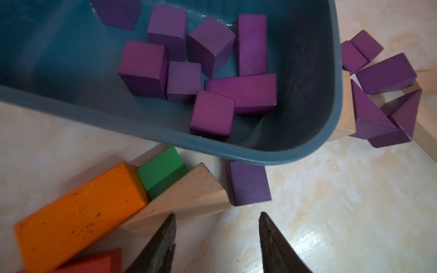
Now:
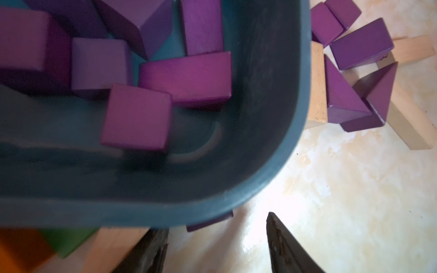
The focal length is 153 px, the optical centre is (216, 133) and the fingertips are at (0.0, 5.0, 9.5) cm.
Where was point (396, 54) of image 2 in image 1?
[420, 83]
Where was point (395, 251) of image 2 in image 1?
out of view
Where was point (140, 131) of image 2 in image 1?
[215, 122]
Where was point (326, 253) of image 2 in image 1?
[359, 257]
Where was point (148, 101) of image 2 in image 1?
[220, 103]
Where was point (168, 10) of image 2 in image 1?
[231, 45]
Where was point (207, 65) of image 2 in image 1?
[257, 82]
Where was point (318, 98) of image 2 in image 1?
[347, 112]
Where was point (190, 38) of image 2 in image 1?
[242, 64]
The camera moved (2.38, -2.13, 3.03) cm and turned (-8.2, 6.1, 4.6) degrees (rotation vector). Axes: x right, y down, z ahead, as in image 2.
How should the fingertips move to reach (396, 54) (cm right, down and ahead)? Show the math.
Same point in image 1: (420, 83)
Lens distortion: small
Corrected for the turn = (420, 83) rotated by (8.2, -6.1, -4.6) degrees = (386, 50)
Shift in x = 386 - 396 = -10 px
Pixels from centre = 386 - 216 = 170 px
Depth = (focal length × move right - pixels from centre × move ahead) / shift = (153 × 2.38 - 170 × 3.03) / (-10) = (364.14 - 515.1) / (-10) = -150.96 / (-10) = 15.1 cm
Right of the camera ≈ 17.8 cm
Down from the camera ≈ -7.3 cm
From the fingertips = (right, down, depth) - fingertips = (17.8, -7.3, 15.1) - (0.0, 5.0, 9.5) = (17.8, -12.3, 5.6) cm
Would the fingertips close on that exact spot? no
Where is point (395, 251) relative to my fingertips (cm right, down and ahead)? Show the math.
Same point in image 1: out of view, so can't triangulate
Depth by eye ≈ 13.4 cm
Right of the camera ≈ 15.8 cm
Down from the camera ≈ 9.7 cm
From the fingertips = (right, down, depth) - fingertips = (15.8, 9.7, 13.4) - (0.0, 5.0, 9.5) = (15.8, 4.7, 3.9) cm
Would the fingertips close on that exact spot? no
